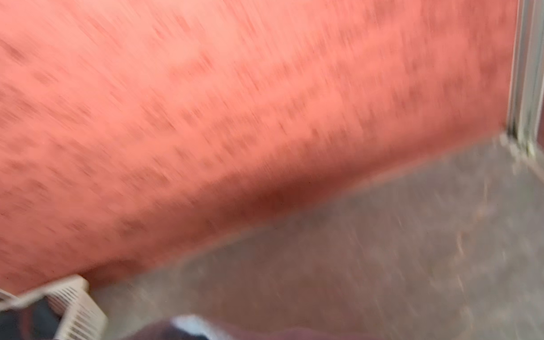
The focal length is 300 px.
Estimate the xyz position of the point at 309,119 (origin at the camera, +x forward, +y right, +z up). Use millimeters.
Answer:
(502, 63, 78)

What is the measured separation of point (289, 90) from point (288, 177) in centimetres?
16.8

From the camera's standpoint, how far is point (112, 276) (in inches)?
29.61

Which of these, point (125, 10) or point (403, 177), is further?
point (403, 177)

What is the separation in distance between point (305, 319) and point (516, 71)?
0.493 m

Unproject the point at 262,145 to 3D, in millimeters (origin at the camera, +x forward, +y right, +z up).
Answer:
(531, -15, 38)

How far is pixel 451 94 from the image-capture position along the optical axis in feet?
1.595

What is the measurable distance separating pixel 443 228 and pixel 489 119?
0.718 ft

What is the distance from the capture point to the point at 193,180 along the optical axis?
0.571 m

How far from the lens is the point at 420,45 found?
1.434 feet

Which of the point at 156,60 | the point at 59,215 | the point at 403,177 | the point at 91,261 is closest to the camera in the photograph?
the point at 156,60

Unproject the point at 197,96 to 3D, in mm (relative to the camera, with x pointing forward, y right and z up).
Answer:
(471, -111, 102)

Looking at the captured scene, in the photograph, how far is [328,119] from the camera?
1.653 ft

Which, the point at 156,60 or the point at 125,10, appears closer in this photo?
the point at 125,10

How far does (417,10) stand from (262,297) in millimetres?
479

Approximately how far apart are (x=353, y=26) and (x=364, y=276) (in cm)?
34.6

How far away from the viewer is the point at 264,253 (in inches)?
22.95

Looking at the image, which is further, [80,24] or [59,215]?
[59,215]

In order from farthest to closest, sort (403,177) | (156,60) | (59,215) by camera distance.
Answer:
(59,215) > (403,177) > (156,60)

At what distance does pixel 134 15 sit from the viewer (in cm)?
40.4

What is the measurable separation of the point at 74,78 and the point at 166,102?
0.122 m

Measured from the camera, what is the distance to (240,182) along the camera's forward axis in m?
0.578

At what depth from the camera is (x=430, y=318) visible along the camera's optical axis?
376mm
